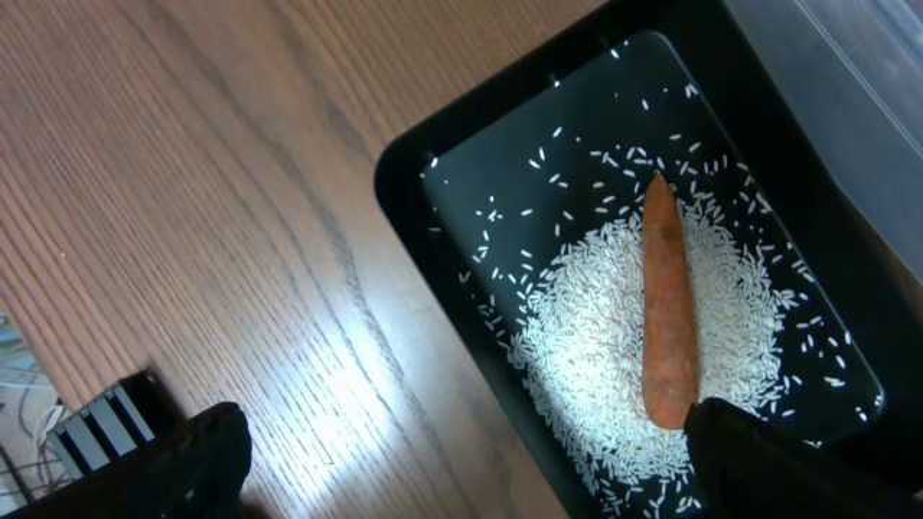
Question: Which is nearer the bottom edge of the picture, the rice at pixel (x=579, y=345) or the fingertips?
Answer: The fingertips

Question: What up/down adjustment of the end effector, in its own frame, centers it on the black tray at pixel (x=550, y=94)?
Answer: Up 4.1cm

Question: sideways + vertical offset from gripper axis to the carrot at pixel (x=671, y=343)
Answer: Right 10.3cm; down 6.8cm

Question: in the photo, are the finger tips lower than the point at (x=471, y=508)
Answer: No

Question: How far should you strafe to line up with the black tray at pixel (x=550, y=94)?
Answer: Right 4.7cm

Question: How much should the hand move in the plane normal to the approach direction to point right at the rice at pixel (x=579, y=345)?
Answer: Right 6.3cm; down 8.4cm

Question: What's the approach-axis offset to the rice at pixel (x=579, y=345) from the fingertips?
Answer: 14.1cm

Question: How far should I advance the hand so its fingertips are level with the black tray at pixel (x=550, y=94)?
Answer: 19.9cm

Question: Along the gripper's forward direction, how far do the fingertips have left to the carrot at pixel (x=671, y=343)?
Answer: 12.0cm

